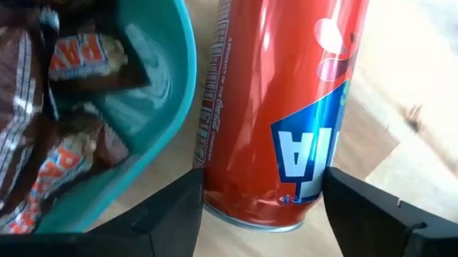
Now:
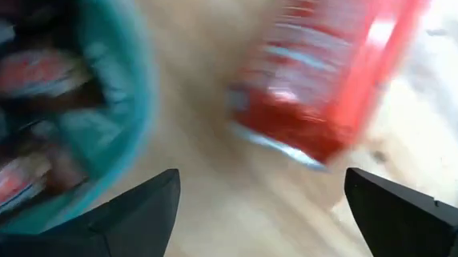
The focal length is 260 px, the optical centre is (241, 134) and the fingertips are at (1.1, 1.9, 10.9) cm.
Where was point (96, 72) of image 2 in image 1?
[135, 51]
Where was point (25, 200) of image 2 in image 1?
[81, 173]
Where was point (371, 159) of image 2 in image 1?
[406, 126]
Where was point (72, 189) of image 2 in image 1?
[119, 164]
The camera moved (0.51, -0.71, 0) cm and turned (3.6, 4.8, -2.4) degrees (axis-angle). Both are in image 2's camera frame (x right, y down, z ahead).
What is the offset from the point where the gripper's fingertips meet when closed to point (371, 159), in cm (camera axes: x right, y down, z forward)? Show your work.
Match in image 1: (406, 126)
Lens distortion: small, but there's too little parallax to triangulate reliably
Estimated depth ~ 16.9 cm
Right of the camera = (x - centre x) * depth / focal length = (371 - 241) * 16.9 / 260 = 8.4 cm
Down from the camera = (y - centre y) * depth / focal length = (159 - 134) * 16.9 / 260 = 1.6 cm
Offset = (right, down, depth) - fingertips = (8.4, 1.6, 16.9) - (1.1, 1.9, 10.9) = (7.3, -0.3, 6.0) cm
Would closing now pinch that exact spot? no
